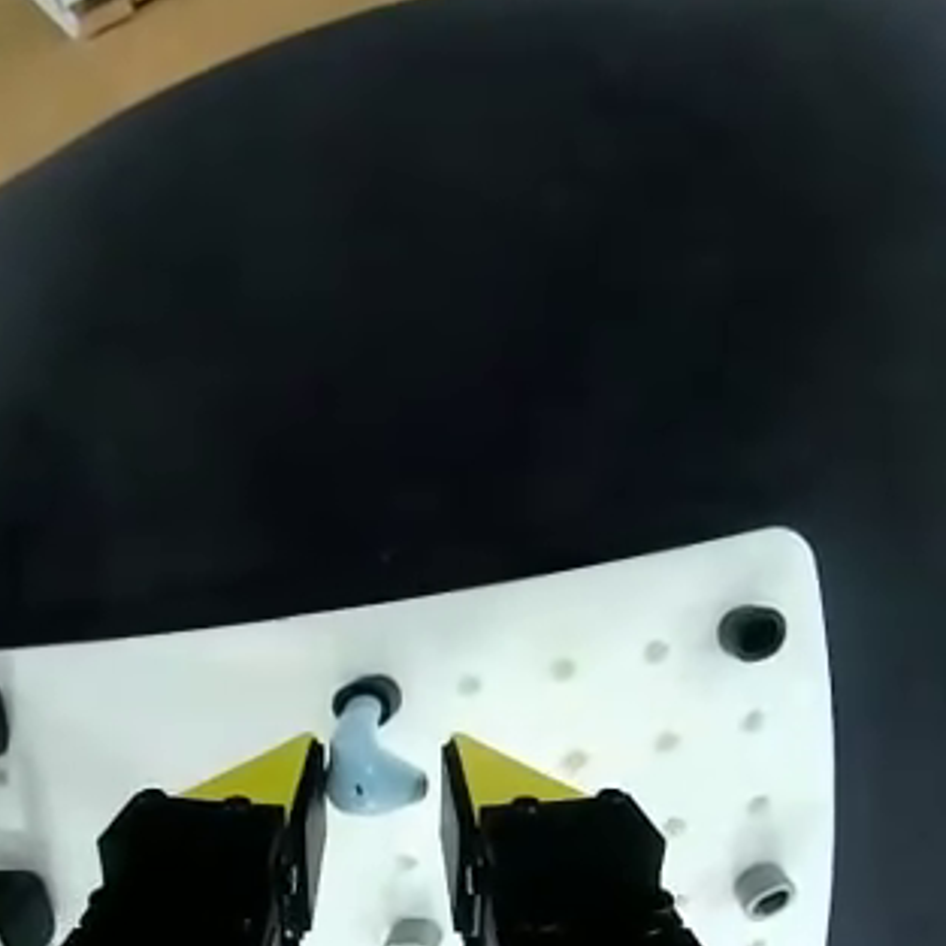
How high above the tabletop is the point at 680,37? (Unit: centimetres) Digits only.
0
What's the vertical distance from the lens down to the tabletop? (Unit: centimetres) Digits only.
14
